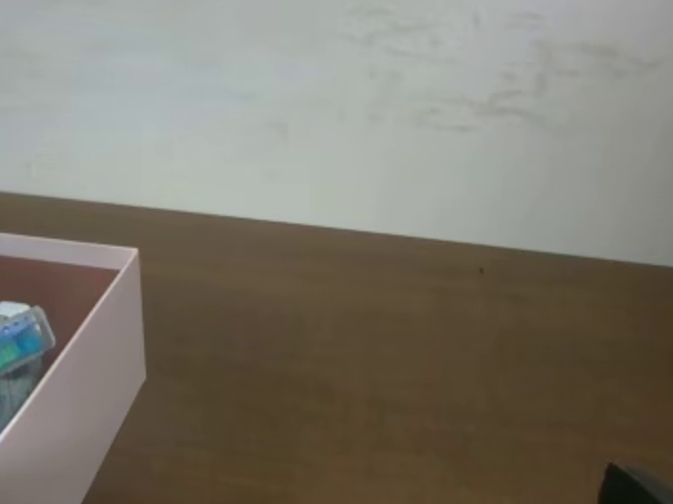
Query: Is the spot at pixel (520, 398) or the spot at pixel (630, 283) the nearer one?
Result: The spot at pixel (520, 398)
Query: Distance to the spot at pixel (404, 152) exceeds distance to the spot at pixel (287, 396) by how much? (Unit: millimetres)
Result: 221 mm
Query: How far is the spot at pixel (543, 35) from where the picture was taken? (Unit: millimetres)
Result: 558 mm
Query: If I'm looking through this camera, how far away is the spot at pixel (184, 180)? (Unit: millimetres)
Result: 626 mm
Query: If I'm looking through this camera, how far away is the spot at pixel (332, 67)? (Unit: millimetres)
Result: 576 mm
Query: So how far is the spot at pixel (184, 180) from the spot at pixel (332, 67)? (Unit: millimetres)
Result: 187 mm
